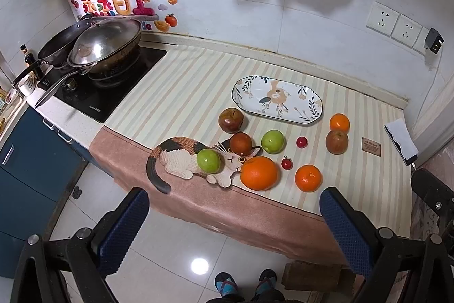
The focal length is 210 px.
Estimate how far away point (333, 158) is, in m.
0.52
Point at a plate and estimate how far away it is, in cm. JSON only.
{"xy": [259, 95], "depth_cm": 64.5}
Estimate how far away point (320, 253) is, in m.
0.40
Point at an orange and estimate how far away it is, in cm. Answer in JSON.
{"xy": [259, 172], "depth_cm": 43.9}
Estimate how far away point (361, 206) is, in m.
0.44
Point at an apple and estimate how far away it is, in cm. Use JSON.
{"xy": [272, 142], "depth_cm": 50.3}
